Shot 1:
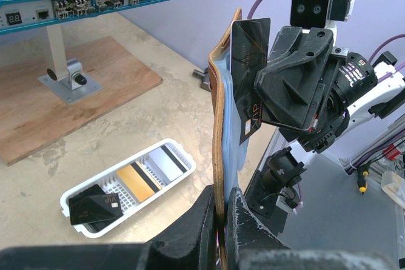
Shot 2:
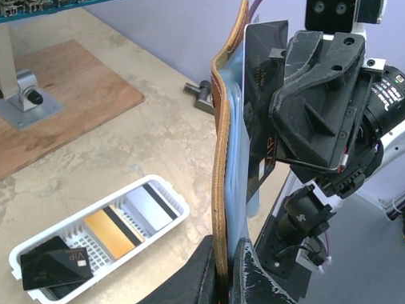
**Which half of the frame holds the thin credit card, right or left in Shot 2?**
left

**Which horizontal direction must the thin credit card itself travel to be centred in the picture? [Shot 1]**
right

